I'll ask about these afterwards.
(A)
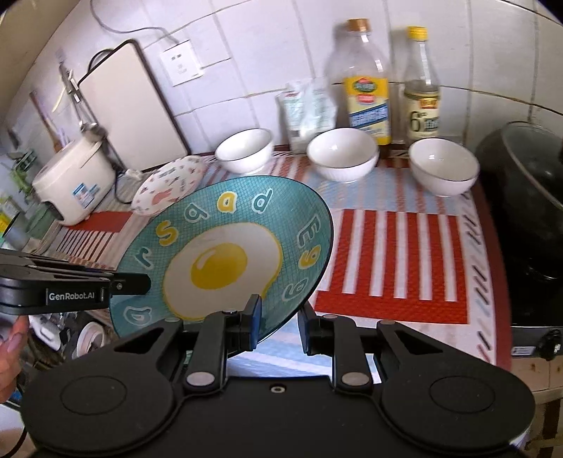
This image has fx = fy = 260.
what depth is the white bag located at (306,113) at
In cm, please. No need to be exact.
46

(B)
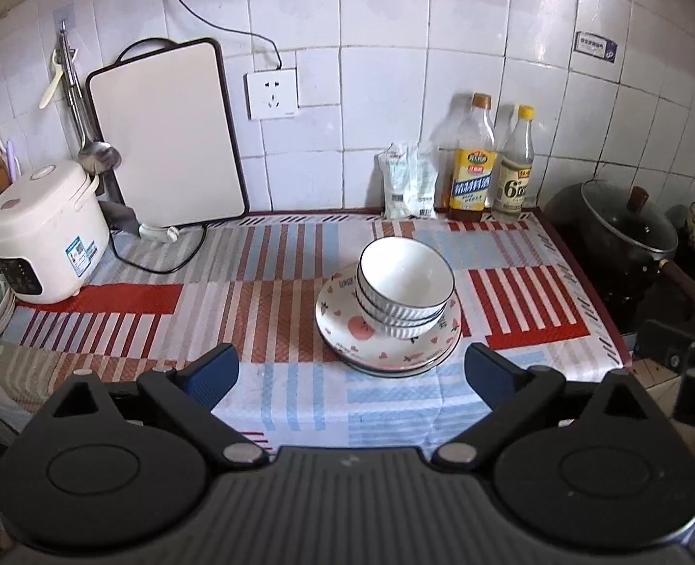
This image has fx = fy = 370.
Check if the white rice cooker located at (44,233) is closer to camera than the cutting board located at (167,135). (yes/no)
yes

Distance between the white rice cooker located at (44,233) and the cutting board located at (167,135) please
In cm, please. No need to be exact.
29

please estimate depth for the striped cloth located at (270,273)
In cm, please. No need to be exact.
62

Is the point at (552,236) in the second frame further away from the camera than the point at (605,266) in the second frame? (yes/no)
yes

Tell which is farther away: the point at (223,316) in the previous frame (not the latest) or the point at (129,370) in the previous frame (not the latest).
point at (223,316) in the previous frame (not the latest)

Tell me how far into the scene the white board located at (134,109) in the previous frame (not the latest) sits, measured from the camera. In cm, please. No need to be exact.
54

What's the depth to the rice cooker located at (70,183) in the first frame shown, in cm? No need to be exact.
57

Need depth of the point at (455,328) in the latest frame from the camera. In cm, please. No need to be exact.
50

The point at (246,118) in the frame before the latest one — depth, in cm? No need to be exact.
54

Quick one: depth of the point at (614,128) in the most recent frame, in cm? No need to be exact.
62

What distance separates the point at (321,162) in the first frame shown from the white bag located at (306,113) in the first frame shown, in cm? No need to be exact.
12

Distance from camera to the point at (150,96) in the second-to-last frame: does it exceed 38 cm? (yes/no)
yes

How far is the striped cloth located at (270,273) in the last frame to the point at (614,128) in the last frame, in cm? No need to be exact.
82

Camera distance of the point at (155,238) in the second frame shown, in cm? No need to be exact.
67

